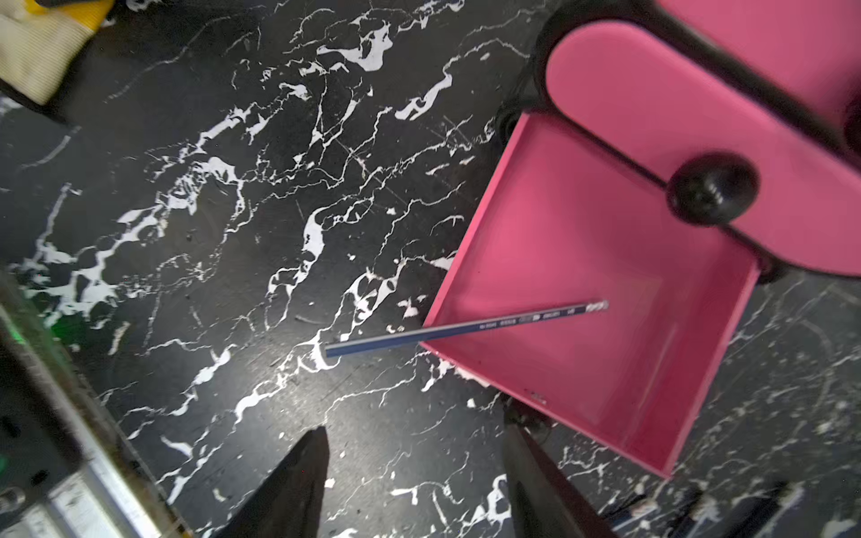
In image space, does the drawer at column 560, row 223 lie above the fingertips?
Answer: yes
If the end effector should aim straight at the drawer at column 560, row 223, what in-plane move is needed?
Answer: 100 mm right, then 21 mm up
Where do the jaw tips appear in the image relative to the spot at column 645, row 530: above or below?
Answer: above
